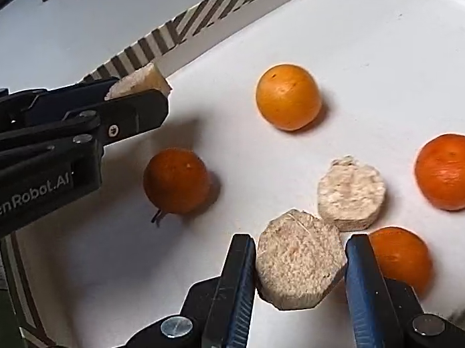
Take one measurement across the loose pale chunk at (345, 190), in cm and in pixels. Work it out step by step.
Actual size: about 2.9 cm
Endpoints: (324, 174), (379, 216)
Size in the image = sqrt((379 - 324)^2 + (216 - 174)^2) = 69 px
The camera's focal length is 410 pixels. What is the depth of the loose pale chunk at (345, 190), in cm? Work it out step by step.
Depth = focal length * actual size / size in the image = 410 * 2.9 / 69 = 17.2 cm
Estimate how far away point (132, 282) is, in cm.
17.6
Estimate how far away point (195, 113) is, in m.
0.24
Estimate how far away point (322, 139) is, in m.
0.21
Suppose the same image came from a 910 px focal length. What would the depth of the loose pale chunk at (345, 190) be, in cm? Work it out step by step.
Depth = focal length * actual size / size in the image = 910 * 2.9 / 69 = 38.2 cm
